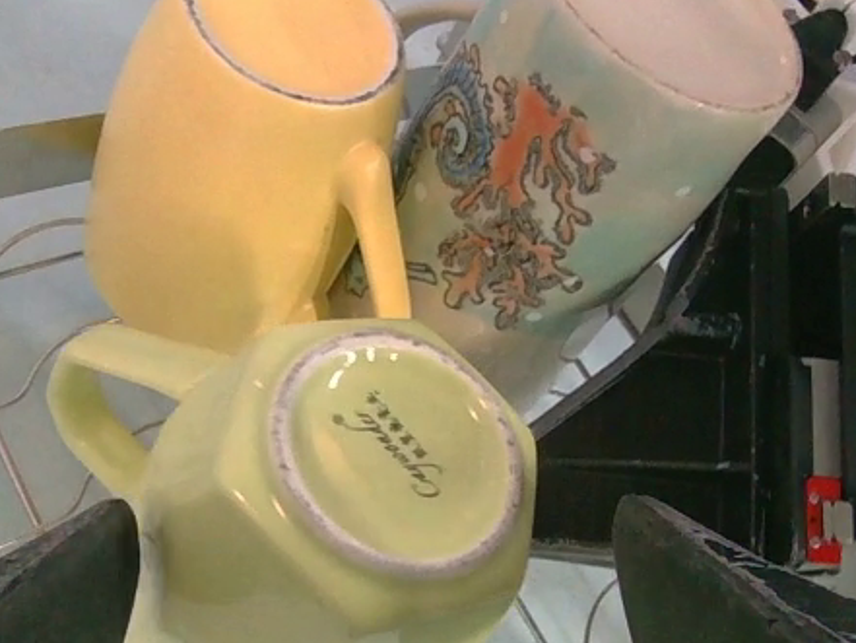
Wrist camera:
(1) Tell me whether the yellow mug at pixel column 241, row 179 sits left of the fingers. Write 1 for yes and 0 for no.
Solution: 1
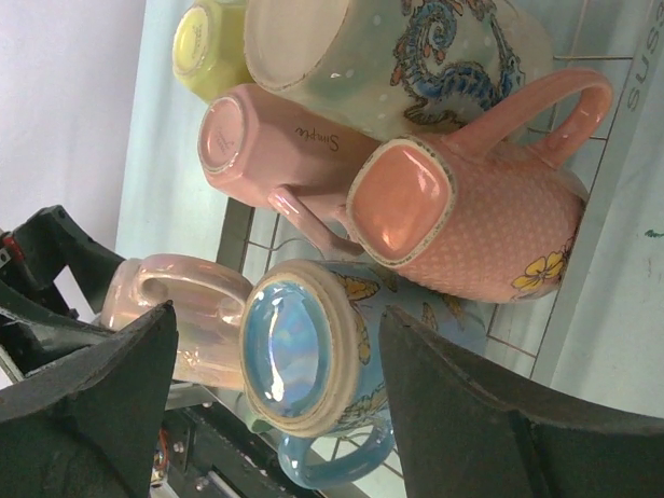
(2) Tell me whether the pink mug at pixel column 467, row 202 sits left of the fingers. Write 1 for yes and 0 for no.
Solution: 0
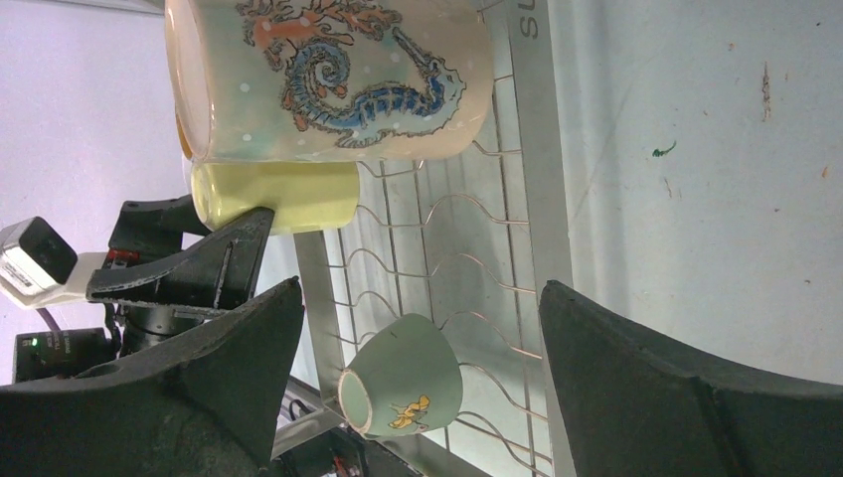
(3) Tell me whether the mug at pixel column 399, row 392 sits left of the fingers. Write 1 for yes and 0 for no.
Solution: 1
